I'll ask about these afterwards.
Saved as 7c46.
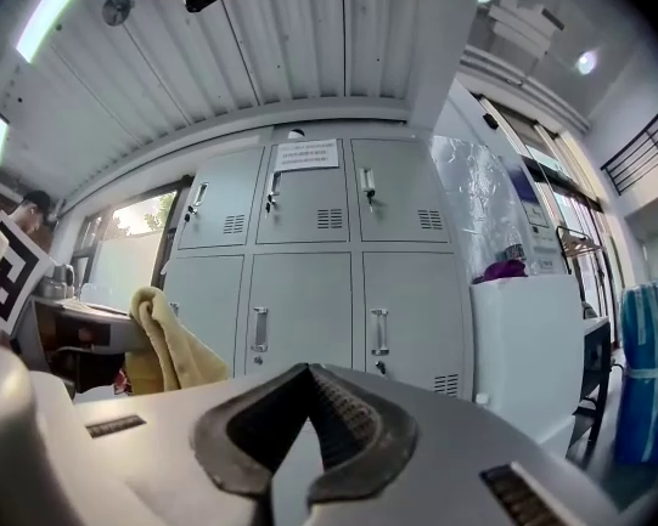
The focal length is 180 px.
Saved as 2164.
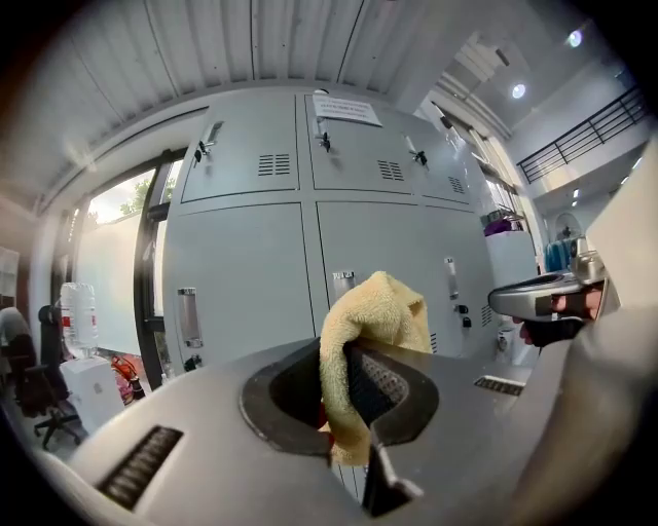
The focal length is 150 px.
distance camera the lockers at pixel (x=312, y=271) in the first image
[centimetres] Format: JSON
{"answer_cm": 46.0}
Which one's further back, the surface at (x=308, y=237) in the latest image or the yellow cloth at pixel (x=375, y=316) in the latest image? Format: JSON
{"answer": "surface at (x=308, y=237) in the latest image"}
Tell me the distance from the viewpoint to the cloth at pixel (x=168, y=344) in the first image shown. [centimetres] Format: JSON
{"answer_cm": 10.4}
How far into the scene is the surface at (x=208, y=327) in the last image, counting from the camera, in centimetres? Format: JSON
{"answer_cm": 21.7}
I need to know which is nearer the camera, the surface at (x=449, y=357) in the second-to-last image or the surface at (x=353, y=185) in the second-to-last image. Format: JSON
{"answer": "surface at (x=449, y=357) in the second-to-last image"}
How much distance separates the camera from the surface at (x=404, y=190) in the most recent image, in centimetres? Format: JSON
{"answer_cm": 35.7}
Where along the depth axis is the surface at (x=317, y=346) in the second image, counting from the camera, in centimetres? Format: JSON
{"answer_cm": 8.3}
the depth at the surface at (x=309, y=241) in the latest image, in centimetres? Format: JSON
{"answer_cm": 28.2}
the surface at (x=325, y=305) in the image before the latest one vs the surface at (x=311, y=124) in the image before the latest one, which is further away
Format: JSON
{"answer": "surface at (x=311, y=124) in the image before the latest one"}
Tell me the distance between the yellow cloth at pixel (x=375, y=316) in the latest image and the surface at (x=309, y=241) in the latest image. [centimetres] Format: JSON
{"answer_cm": 21.6}
